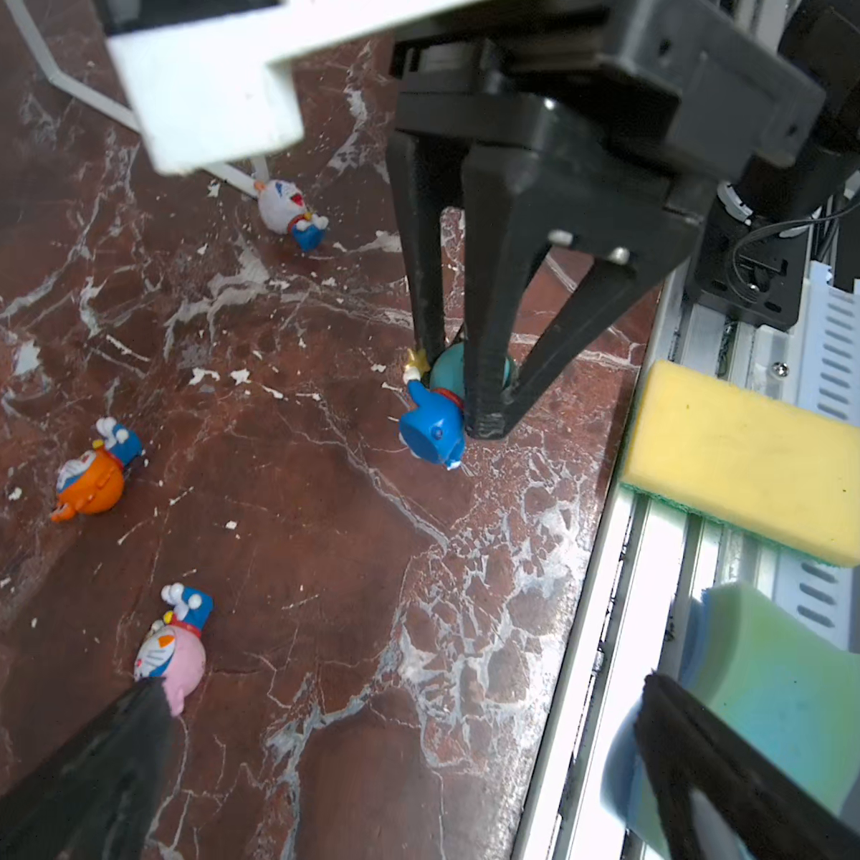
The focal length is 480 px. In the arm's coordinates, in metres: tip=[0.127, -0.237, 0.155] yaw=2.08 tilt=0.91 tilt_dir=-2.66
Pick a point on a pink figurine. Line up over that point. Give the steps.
Pink figurine: pixel (170, 658)
Where the gripper would land: (387, 687)
Error right in the image ~ -0.092 m
Error up in the image ~ 0.011 m
Image right, in the arm's axes = (cos(yaw), sin(yaw)) = (cos(2.08), sin(2.08)) = (-0.487, 0.873)
Image up, in the arm's axes = (-sin(yaw), cos(yaw)) = (-0.873, -0.487)
Move = error right * image right + error up * image up = -0.092 * (-0.487, 0.873) + 0.011 * (-0.873, -0.487) = (0.035, -0.086) m
New position = tip + move = (0.127, -0.237) + (0.035, -0.086) = (0.162, -0.323) m
Length of the move = sqrt(0.035**2 + (-0.086)**2) = 0.093 m
Already lined up (within 0.02 m)? 0.093 >= 0.02, so no
